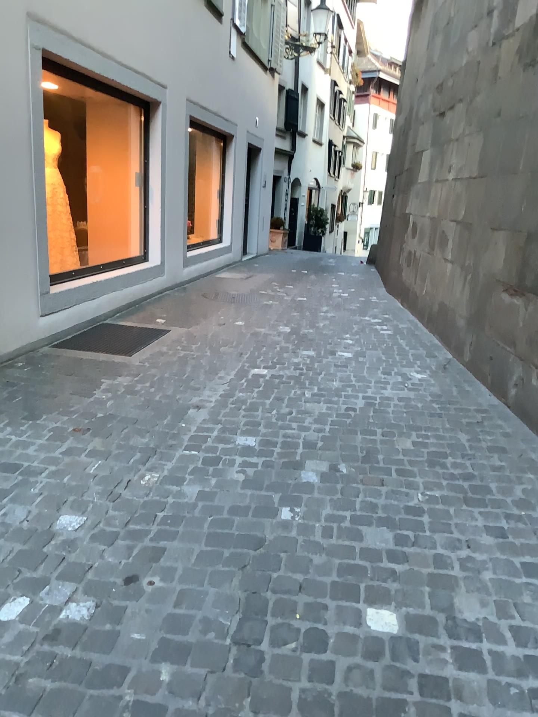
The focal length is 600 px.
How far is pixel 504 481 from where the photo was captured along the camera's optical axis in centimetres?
261

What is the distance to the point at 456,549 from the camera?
2125mm

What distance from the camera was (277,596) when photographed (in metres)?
1.85

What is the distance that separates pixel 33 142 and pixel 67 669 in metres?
3.35

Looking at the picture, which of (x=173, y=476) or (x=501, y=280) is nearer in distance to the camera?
(x=173, y=476)

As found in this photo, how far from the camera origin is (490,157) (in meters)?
4.25

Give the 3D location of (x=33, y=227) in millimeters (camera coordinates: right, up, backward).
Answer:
(-1597, 844, -4059)

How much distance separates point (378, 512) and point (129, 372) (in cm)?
216

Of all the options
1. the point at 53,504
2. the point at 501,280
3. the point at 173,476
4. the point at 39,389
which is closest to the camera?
the point at 53,504

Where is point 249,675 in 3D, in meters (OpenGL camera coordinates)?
(-0.05, -0.85, -1.56)

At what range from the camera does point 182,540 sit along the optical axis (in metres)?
2.15

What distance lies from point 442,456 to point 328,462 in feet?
1.84

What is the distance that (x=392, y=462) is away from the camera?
2795 mm

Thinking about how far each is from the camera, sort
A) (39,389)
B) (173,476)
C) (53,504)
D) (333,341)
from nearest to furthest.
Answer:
(53,504)
(173,476)
(39,389)
(333,341)

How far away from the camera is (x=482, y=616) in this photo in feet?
5.88

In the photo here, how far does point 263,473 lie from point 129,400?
115 cm

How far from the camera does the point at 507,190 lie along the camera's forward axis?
3947 millimetres

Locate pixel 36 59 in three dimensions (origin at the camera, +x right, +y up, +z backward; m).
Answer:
(-1.57, 1.98, -4.03)

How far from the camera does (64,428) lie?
303cm

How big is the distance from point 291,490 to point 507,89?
10.7 feet

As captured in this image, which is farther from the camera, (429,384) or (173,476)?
(429,384)

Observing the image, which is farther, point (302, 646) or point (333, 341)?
point (333, 341)

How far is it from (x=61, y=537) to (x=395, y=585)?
46.3 inches
